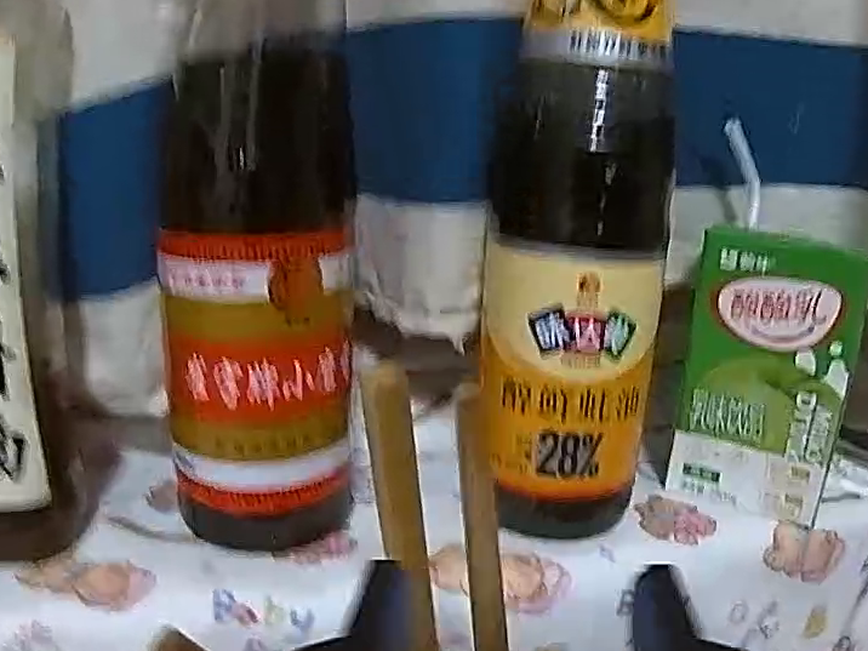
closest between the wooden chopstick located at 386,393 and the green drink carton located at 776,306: wooden chopstick
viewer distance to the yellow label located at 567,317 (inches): 9
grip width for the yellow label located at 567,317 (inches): 2
